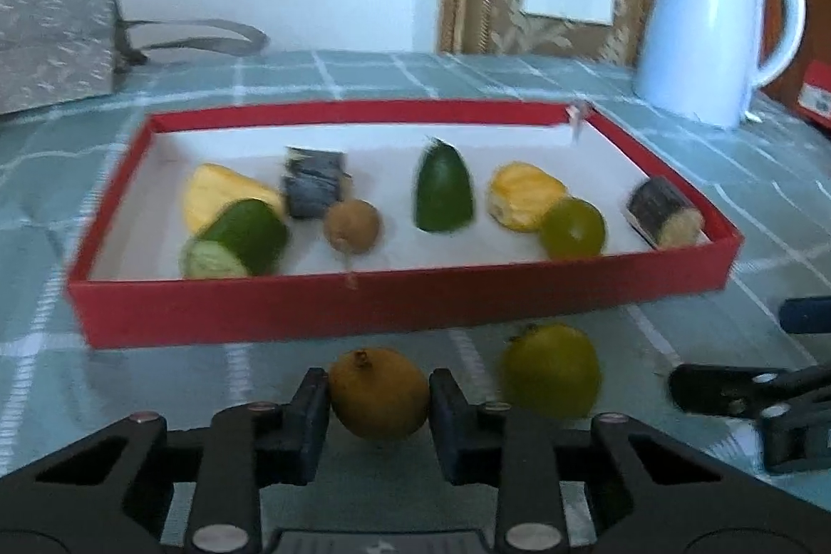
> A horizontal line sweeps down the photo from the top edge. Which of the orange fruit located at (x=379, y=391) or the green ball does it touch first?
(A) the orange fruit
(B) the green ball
B
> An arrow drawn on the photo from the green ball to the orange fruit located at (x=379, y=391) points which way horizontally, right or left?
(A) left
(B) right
A
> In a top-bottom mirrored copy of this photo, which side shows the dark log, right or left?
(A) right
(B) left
A
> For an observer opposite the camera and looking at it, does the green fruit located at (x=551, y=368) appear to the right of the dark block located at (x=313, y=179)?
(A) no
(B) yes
A
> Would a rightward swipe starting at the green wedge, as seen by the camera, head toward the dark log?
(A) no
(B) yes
B
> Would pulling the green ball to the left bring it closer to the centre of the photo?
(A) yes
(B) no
A
